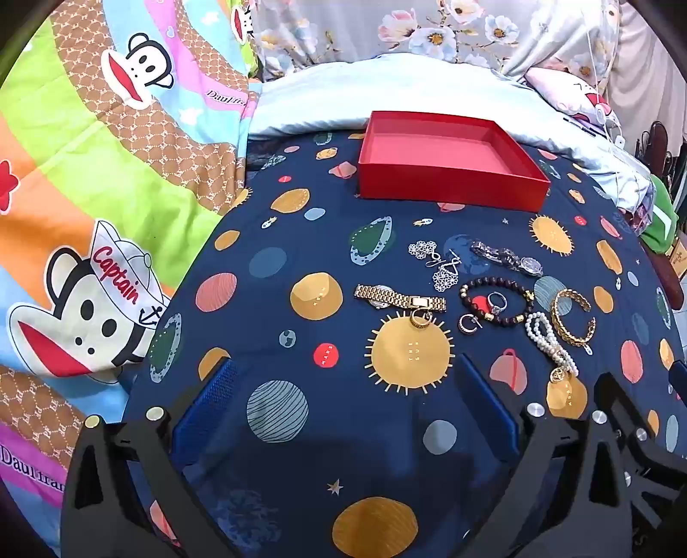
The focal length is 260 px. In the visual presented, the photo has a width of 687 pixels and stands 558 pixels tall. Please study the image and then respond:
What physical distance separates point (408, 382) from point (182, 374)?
0.188m

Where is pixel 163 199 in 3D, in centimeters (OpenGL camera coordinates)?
(-26.2, 11.6, -30.7)

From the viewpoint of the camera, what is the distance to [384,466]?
0.138 metres

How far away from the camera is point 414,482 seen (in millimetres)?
128

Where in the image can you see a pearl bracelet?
(550,344)

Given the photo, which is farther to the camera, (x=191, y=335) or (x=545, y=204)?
(x=545, y=204)

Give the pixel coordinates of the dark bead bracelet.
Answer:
(496, 301)

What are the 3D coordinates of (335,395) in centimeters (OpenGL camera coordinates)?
(-0.6, -8.2, -17.3)

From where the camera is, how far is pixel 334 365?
18.8 centimetres

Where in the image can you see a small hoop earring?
(468, 322)

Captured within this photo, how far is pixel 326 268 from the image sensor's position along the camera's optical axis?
248 mm

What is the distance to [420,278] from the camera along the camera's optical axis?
9.06 inches

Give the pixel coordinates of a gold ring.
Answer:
[420, 320]

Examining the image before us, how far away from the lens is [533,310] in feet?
0.638

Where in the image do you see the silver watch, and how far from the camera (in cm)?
(507, 256), 22.5 cm

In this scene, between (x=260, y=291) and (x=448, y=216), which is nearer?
(x=260, y=291)

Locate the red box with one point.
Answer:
(451, 161)

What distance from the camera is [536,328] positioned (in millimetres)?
177

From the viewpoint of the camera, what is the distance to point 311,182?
351mm

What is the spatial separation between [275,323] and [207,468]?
13.5cm

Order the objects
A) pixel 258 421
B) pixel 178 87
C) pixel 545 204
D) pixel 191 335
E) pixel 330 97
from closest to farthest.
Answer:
pixel 258 421, pixel 191 335, pixel 545 204, pixel 178 87, pixel 330 97

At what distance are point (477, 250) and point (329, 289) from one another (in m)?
0.151

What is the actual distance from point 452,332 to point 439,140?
37.4cm
